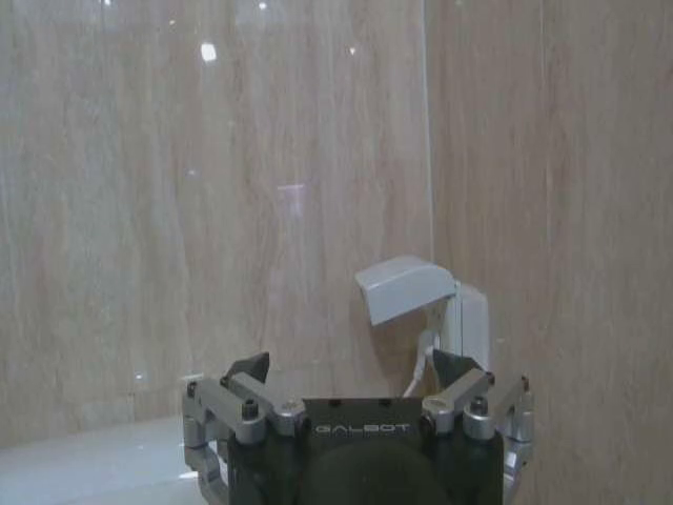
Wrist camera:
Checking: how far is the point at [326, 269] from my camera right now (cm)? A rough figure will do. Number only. 52
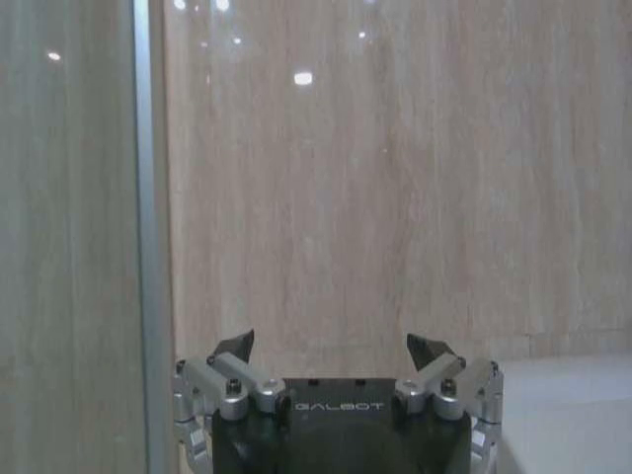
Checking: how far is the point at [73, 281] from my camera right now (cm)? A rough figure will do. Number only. 49
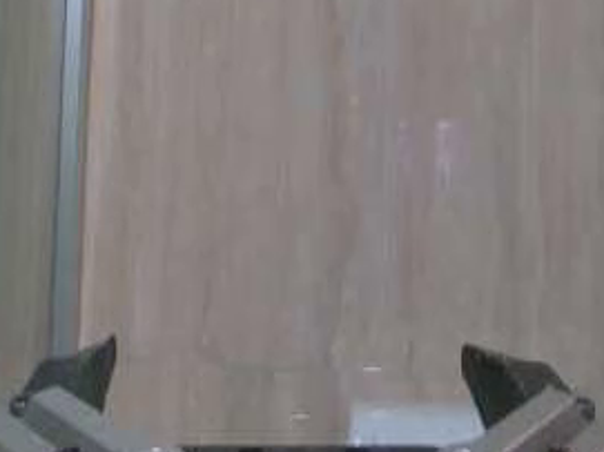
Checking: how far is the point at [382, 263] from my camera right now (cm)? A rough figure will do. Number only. 102
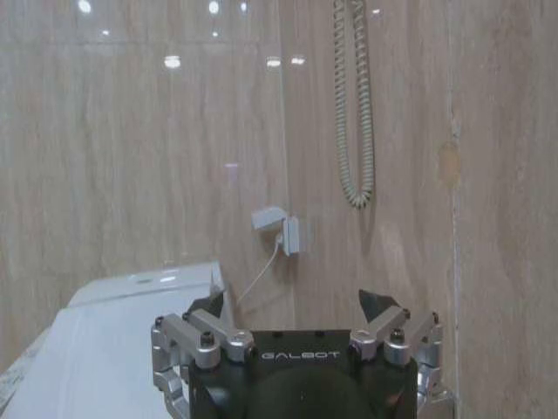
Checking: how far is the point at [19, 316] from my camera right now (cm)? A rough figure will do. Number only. 91
